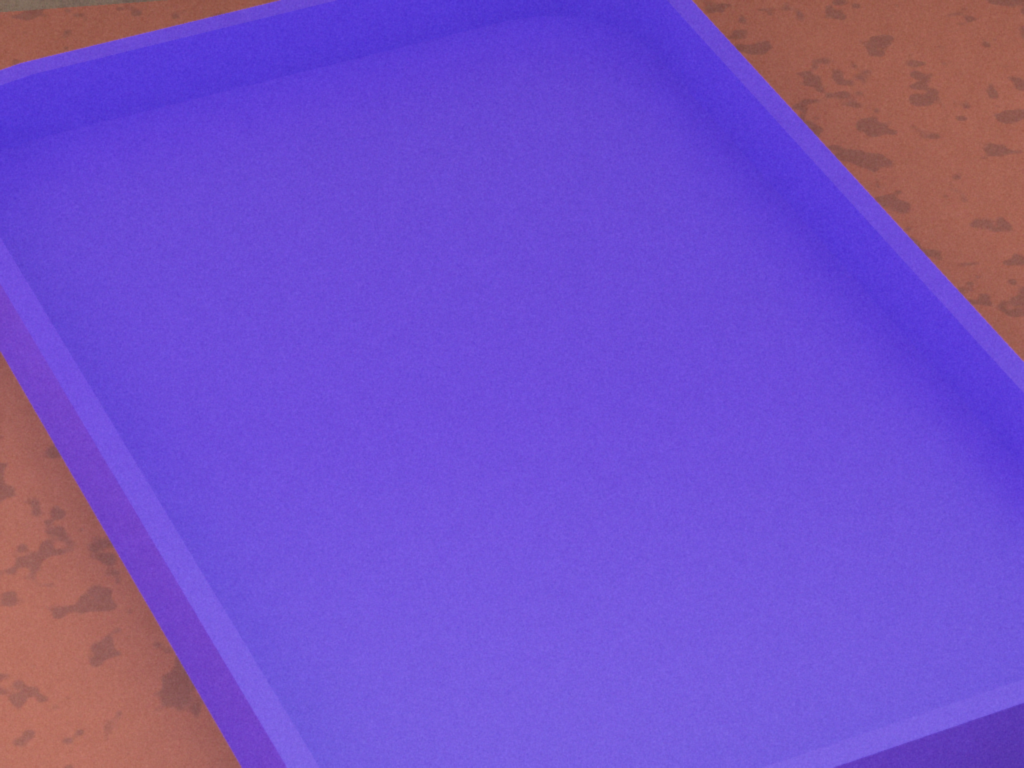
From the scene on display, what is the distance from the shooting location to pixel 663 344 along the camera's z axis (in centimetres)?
61.9

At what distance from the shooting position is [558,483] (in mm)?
591

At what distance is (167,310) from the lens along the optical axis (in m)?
0.62

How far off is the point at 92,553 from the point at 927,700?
136mm

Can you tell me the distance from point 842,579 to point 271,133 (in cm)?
15.4

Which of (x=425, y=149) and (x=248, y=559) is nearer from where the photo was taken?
(x=248, y=559)

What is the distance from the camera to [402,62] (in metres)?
0.68

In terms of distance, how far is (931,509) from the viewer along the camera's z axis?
0.59 meters

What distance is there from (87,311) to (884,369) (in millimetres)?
138

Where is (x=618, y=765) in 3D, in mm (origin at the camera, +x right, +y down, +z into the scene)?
(16, 57, 541)

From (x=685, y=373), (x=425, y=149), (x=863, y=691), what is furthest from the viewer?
(x=425, y=149)

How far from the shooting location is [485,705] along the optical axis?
1.806ft

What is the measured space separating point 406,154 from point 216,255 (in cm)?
4.5

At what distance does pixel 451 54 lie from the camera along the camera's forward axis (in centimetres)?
68.6

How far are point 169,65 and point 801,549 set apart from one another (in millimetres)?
164

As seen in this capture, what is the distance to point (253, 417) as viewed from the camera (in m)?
0.60

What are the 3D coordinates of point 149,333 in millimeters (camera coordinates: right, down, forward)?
(-62, -9, 619)

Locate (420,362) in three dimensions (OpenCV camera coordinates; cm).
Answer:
(-1.6, -0.4, 61.4)

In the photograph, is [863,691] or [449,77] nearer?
[863,691]

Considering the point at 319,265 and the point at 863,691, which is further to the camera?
the point at 319,265

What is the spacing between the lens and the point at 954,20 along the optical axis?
704 mm

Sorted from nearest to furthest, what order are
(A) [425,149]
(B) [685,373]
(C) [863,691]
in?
(C) [863,691]
(B) [685,373]
(A) [425,149]

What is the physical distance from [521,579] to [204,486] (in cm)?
5.6
